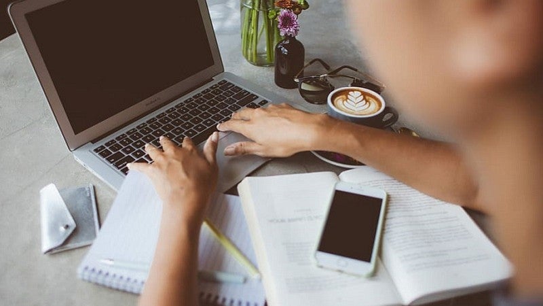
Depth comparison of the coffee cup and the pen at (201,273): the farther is the coffee cup.
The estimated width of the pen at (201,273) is 0.009 meters.
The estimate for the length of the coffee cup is 0.101 meters.
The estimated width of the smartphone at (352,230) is 0.067 meters.
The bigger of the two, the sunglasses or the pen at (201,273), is the pen.
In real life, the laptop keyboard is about 0.239 meters long.
